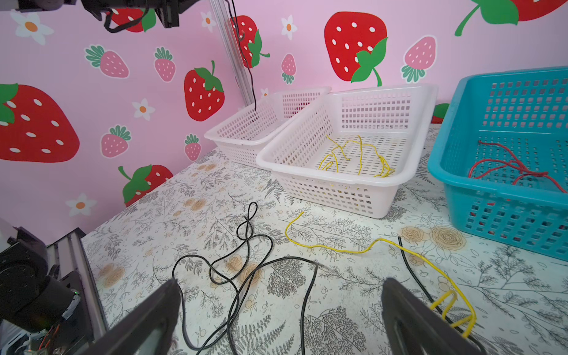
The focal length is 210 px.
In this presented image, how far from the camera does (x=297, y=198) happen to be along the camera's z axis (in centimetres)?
43.4

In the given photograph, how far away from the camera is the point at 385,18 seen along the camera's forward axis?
49.8 cm

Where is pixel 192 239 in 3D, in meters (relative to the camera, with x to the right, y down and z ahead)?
(-0.188, 0.119, 0.422)

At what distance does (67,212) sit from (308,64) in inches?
32.45

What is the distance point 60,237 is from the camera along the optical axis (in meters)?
0.560

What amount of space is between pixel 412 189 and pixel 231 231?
34.7cm

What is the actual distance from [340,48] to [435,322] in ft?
2.208

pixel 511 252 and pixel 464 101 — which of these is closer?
pixel 511 252

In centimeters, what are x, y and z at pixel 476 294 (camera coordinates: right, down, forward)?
(21.2, 12.0, 23.1)

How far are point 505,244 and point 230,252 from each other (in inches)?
15.14

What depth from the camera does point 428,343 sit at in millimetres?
67

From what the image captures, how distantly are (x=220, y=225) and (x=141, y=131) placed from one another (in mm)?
455

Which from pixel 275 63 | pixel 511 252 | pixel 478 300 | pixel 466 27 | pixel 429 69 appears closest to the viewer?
pixel 478 300

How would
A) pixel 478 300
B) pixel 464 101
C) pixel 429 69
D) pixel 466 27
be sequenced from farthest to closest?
1. pixel 429 69
2. pixel 466 27
3. pixel 464 101
4. pixel 478 300

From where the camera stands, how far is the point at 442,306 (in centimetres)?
23.1

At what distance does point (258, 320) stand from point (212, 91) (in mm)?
774

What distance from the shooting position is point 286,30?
2.194 feet

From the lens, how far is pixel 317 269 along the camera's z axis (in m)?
0.301

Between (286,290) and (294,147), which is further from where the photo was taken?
(294,147)

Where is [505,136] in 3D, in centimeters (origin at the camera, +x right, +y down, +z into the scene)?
(43.3, -7.6, 40.7)

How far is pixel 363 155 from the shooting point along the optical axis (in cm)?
47.8

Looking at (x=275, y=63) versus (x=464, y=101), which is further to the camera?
(x=275, y=63)

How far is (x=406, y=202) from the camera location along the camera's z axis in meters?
0.352
